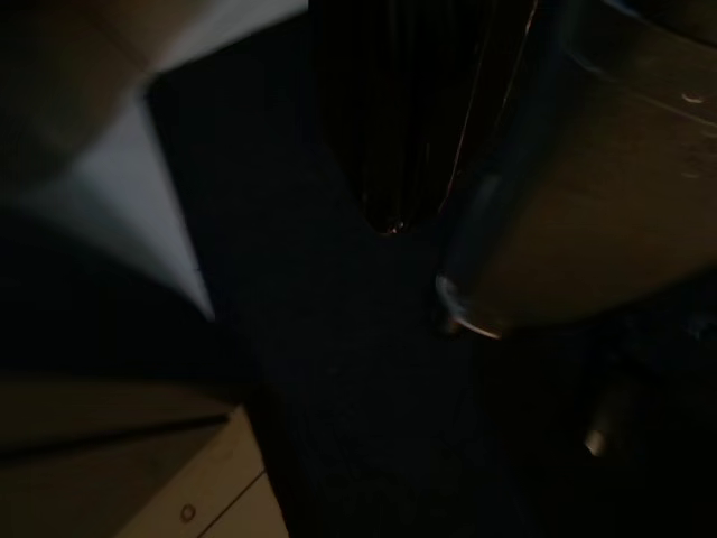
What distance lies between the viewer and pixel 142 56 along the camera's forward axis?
0.863 meters

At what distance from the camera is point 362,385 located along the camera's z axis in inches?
24.31

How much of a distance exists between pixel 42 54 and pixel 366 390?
880mm

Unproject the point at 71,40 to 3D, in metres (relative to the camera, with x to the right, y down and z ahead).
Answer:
(-0.563, -0.461, 0.854)

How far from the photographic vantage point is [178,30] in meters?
0.864

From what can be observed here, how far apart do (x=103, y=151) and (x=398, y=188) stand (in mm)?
928

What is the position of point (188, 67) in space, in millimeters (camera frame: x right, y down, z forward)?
(-329, -403, 845)

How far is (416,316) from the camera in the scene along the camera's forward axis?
23.94 inches

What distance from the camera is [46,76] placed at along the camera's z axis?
2.783 ft

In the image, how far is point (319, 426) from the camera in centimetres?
59.9

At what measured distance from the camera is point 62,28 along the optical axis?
846 mm

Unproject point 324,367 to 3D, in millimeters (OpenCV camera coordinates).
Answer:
(-50, 125, 623)

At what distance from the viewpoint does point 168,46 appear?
861 millimetres

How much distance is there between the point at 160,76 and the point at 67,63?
188 mm

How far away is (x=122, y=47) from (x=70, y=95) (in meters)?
0.140

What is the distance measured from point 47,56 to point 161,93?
232mm

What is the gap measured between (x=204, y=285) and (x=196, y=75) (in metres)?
0.425

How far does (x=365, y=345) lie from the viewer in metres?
0.640
